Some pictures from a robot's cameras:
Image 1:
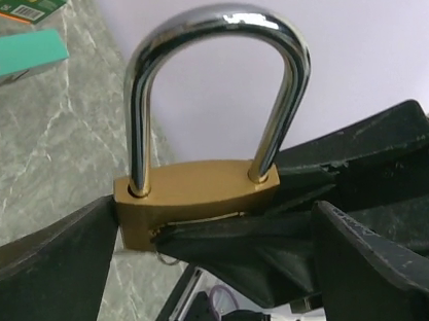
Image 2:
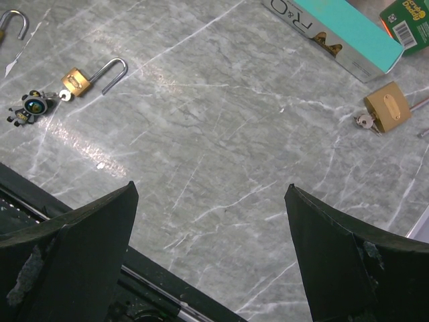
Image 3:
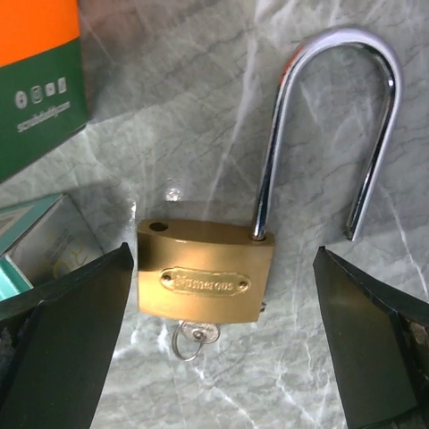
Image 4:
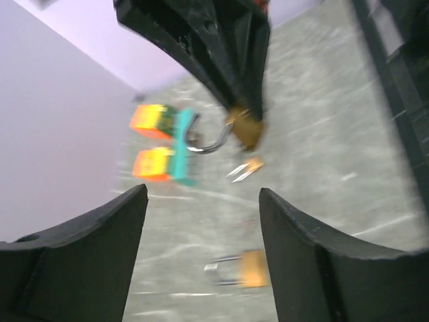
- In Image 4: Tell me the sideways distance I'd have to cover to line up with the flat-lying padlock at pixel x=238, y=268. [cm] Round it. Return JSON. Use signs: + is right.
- {"right_cm": 5}
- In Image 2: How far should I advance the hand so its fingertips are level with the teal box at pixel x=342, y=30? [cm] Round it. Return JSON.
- {"estimate_cm": 25}
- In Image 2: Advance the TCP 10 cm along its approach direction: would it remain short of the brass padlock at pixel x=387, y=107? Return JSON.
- {"estimate": true}
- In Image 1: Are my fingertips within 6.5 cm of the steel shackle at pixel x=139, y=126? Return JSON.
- {"estimate": true}
